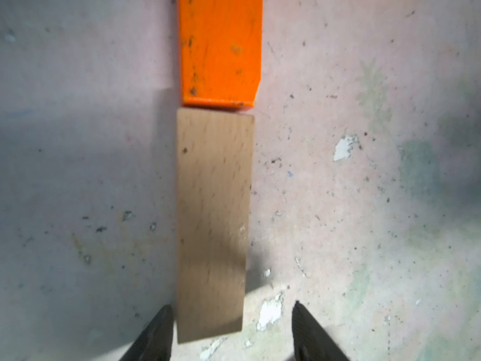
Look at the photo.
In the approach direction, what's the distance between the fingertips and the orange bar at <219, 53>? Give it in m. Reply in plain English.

Along the tool axis, the orange bar at <219, 53> sits beyond the tool tip by 0.017 m.

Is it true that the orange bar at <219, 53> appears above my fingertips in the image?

Yes.

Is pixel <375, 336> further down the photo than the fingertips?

Yes.

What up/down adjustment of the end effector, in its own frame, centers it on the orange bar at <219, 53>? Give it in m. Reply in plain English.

The up/down move of the end effector in its own frame that lines it up with the orange bar at <219, 53> is 0.096 m up.

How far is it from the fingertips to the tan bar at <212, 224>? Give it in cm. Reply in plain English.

The distance from the fingertips to the tan bar at <212, 224> is 4.3 cm.

